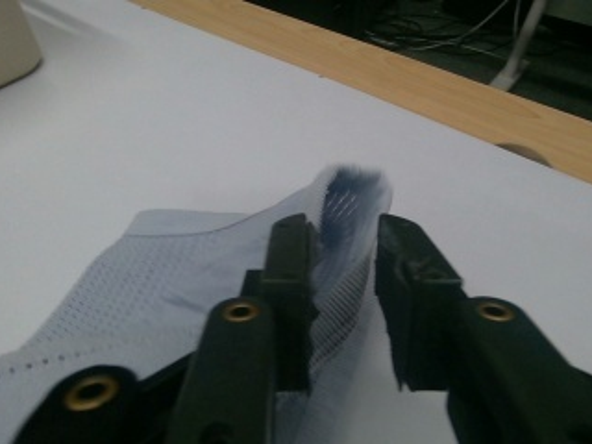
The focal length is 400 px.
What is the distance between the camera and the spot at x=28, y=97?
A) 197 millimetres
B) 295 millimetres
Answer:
B) 295 millimetres
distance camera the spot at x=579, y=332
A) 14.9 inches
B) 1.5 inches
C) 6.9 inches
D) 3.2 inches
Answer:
C) 6.9 inches
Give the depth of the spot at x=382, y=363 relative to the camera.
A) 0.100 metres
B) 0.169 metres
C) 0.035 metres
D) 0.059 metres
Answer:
B) 0.169 metres
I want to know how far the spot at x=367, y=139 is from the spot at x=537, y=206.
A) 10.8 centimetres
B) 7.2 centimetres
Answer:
A) 10.8 centimetres
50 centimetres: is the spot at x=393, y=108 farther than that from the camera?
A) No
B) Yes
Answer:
A) No
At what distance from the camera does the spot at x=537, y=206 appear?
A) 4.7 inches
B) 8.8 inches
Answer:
B) 8.8 inches
